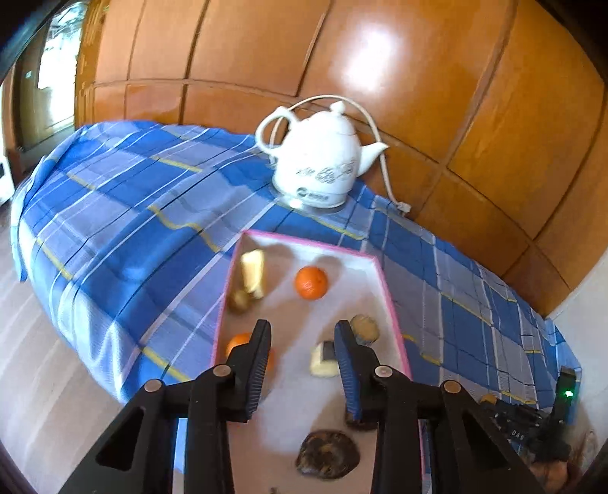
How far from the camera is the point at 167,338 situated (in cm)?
19.0

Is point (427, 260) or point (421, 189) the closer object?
point (427, 260)

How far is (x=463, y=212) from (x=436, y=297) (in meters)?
0.29

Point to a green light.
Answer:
(568, 393)

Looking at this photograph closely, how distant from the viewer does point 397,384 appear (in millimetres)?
69

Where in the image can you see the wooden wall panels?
(418, 76)

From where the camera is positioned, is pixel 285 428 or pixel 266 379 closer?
pixel 285 428

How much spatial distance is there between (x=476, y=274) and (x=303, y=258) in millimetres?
466

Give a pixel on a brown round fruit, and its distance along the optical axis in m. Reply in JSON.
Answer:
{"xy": [365, 329], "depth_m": 0.231}

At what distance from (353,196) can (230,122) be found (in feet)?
1.34

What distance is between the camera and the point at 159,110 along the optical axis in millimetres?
570

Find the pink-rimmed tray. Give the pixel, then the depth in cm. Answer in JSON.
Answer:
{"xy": [303, 244], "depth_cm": 30.2}

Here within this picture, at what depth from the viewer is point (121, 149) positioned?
0.41 m

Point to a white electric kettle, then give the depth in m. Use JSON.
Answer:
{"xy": [319, 160], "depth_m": 0.345}

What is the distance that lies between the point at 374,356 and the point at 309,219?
32.0cm

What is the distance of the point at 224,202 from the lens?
33.8 centimetres

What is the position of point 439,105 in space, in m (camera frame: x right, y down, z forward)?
(0.302, -0.350, 0.357)

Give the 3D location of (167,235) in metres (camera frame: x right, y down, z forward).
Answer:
(-0.178, -0.039, 0.270)

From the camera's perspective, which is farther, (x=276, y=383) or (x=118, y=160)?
(x=118, y=160)

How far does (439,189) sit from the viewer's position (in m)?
0.48

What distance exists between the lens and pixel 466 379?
9.99 inches

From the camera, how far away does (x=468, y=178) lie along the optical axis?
1.410ft
